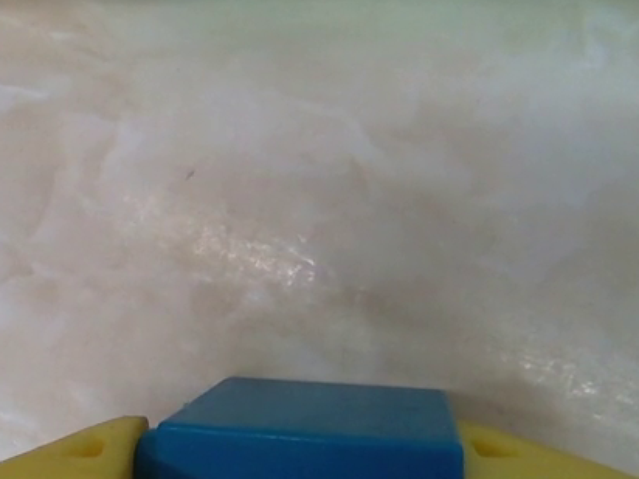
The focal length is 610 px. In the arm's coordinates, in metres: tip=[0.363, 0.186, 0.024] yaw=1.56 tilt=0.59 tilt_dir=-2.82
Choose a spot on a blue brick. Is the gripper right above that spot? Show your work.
Blue brick: pixel (304, 473)
Going straight down, the gripper lands at: (280, 452)
Offset right in the image ≈ 0.007 m
Offset up in the image ≈ 0.002 m
Image right, in the arm's axes = (cos(yaw), sin(yaw)) = (cos(1.56), sin(1.56)) = (0.011, 1.000)
Image up, in the arm's axes = (-sin(yaw), cos(yaw)) = (-1.000, 0.011)
Move = offset right * image right + offset up * image up = 0.007 * (0.011, 1.000) + 0.002 * (-1.000, 0.011) = (-0.002, 0.007) m
Target = tip + move = (0.363, 0.186) + (-0.002, 0.007) = (0.361, 0.193) m
Length of the move = sqrt((-0.002)^2 + 0.007^2) = 0.007 m
Lined up (within 0.02 m)? 0.007 < 0.02, so yes
